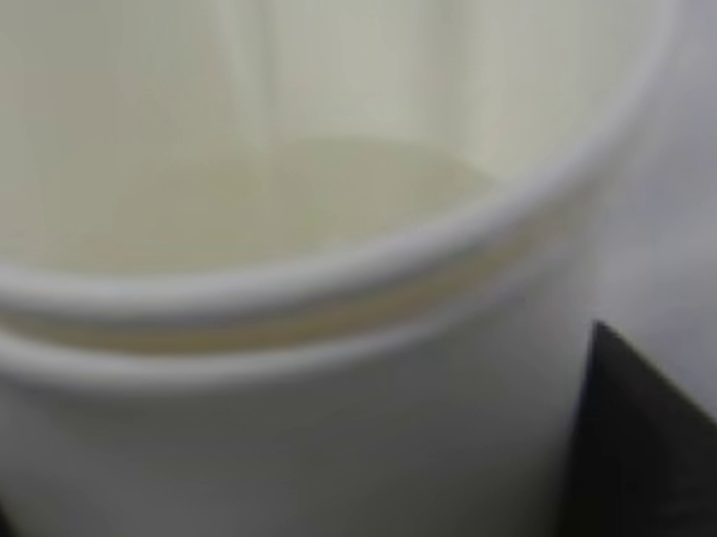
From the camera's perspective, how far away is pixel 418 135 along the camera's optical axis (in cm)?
14.1

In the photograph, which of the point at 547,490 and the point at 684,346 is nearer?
the point at 547,490

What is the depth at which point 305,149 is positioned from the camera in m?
0.147

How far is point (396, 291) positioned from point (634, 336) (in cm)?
13.0

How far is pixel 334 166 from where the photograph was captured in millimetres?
147

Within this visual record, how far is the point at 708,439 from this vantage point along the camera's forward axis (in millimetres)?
96

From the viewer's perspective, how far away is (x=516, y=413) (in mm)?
97

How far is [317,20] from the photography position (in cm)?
13.8

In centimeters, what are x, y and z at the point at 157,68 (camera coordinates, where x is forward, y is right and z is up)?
(13.8, -2.4, 2.4)

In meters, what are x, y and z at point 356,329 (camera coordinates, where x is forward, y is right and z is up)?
(0.081, 0.000, -0.004)

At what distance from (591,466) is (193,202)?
0.207 feet

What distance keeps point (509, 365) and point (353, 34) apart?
5.9 cm

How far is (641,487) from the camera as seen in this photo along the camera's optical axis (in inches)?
3.64

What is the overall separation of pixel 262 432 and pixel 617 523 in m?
0.032

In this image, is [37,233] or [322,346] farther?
[37,233]

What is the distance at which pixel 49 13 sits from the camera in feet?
0.413

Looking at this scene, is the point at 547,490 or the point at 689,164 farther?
the point at 689,164

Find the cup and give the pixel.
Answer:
[269, 403]
